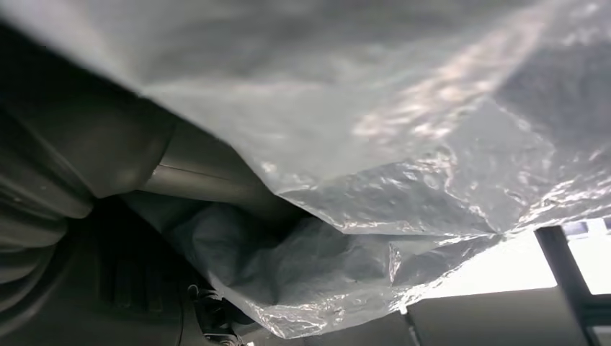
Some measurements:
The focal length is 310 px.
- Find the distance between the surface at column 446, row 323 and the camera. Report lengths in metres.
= 2.19
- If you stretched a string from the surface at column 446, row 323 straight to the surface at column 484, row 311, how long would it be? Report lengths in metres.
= 0.27
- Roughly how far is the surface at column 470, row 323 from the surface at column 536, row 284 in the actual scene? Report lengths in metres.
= 0.49
